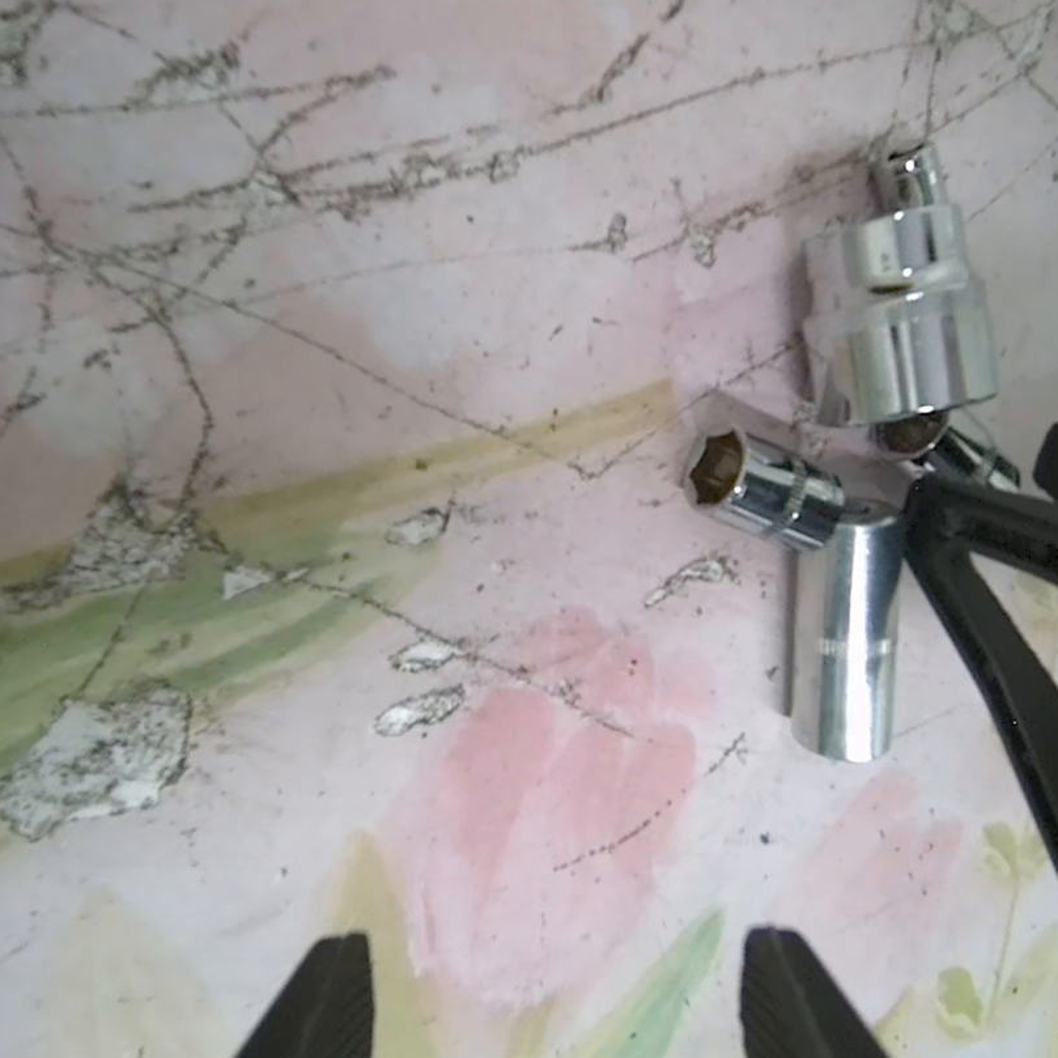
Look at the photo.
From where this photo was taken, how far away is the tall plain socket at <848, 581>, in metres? 0.165
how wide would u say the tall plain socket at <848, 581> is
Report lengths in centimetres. 2.0
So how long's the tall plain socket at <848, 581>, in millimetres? 48
